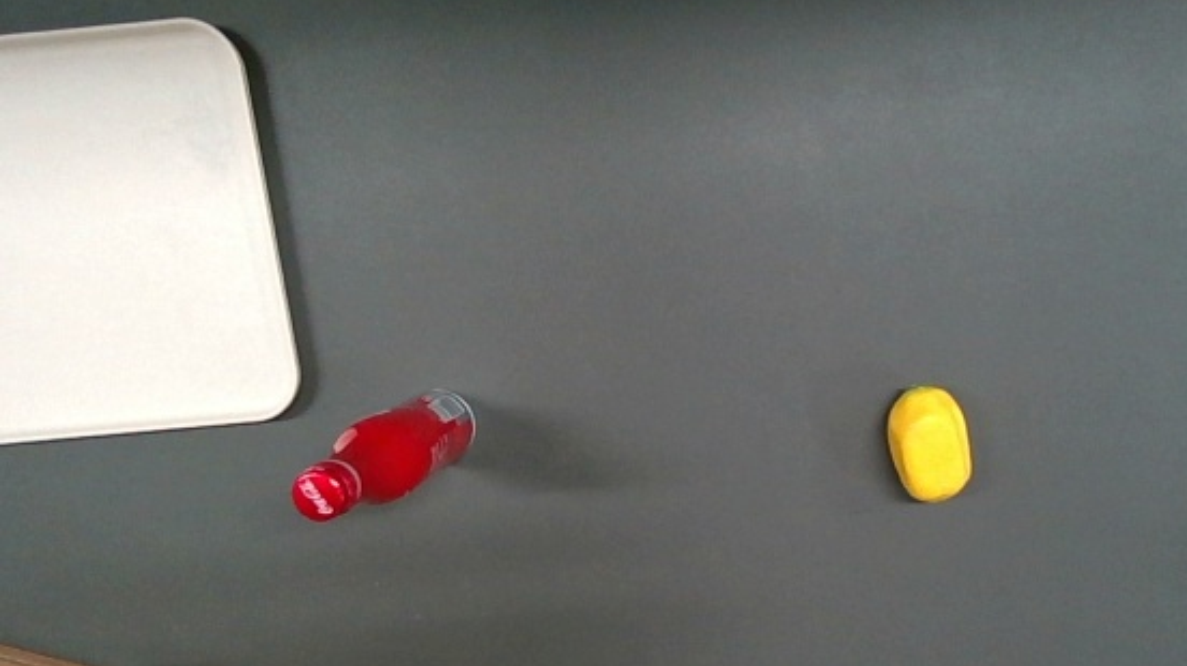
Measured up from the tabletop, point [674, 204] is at 0 mm.
